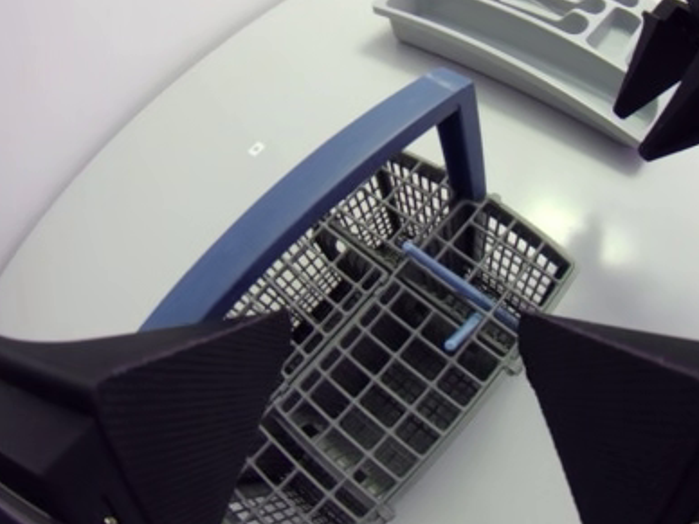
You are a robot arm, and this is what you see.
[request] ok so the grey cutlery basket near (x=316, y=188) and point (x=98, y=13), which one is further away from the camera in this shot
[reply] Point (x=98, y=13).
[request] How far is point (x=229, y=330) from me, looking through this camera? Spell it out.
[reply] Seven centimetres.
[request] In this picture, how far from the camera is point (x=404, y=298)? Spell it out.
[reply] Twenty centimetres.
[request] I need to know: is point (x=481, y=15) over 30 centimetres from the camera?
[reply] Yes.
